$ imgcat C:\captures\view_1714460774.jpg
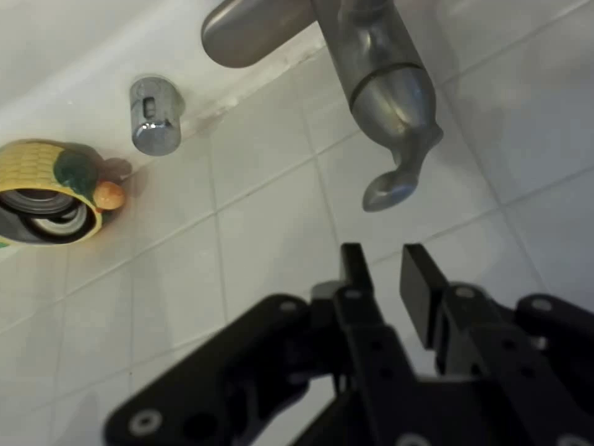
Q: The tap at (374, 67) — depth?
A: 26.8 cm
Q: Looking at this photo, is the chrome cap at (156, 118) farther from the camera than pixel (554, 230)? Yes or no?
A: yes
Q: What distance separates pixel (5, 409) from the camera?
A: 49.7 cm
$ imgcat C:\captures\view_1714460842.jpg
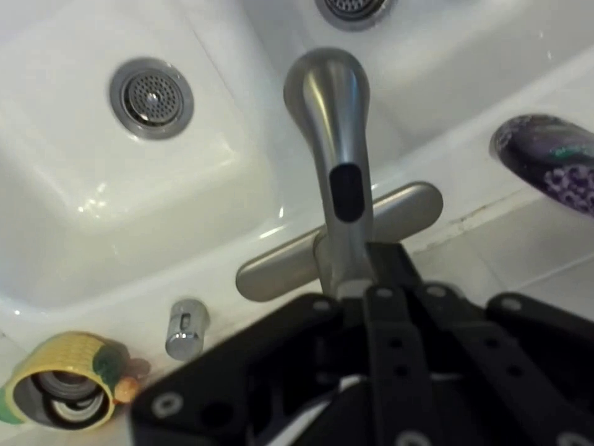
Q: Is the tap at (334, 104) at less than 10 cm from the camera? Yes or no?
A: no
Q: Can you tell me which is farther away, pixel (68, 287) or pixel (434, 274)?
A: pixel (68, 287)
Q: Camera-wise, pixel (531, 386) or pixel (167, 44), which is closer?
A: pixel (531, 386)
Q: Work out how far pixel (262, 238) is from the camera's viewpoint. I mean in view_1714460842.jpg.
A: 53.1 cm
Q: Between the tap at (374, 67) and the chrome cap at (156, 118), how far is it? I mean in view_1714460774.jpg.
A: 21.6 cm
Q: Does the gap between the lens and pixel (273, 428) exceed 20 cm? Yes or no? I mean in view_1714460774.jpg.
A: yes
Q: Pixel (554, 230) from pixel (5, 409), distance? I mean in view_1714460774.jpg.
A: 55.8 cm
